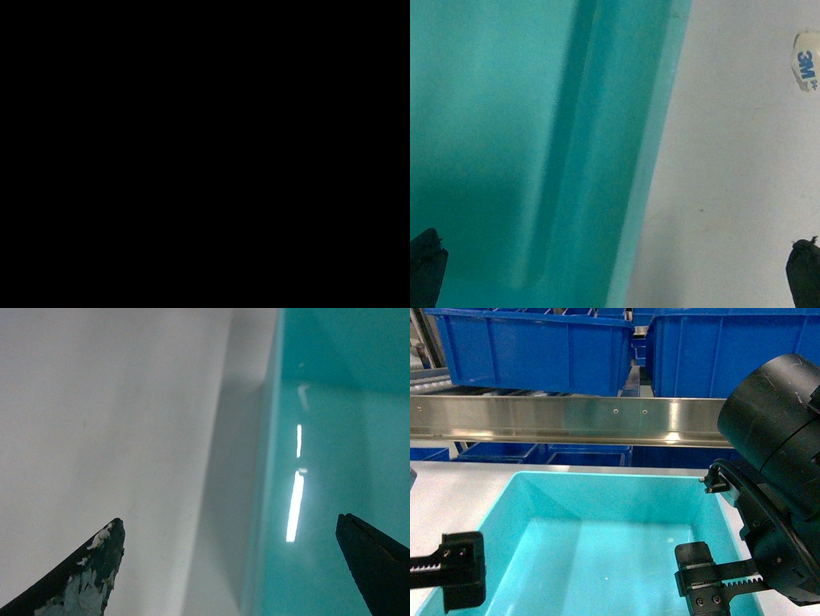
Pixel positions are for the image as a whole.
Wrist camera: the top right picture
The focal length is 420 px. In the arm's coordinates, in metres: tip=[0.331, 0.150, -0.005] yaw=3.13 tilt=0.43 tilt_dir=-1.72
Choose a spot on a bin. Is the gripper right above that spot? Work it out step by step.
Bin: at (424, 46)
Going straight down, the gripper lands at: (617, 245)
Offset right in the picture ~ -0.071 m
Offset up in the picture ~ 0.058 m
Picture right, in the arm's axes = (cos(yaw), sin(yaw)) = (cos(3.13), sin(3.13)) = (-1.000, 0.012)
Picture up, in the arm's axes = (-sin(yaw), cos(yaw)) = (-0.012, -1.000)
Move = offset right * picture right + offset up * picture up = -0.071 * (-1.000, 0.012) + 0.058 * (-0.012, -1.000) = (0.070, -0.059) m
New position = tip + move = (0.331, 0.150) + (0.070, -0.059) = (0.401, 0.091) m
Distance to move = sqrt(0.070**2 + (-0.059)**2) = 0.092 m
Lined up (within 0.02 m)? 0.092 >= 0.02, so no
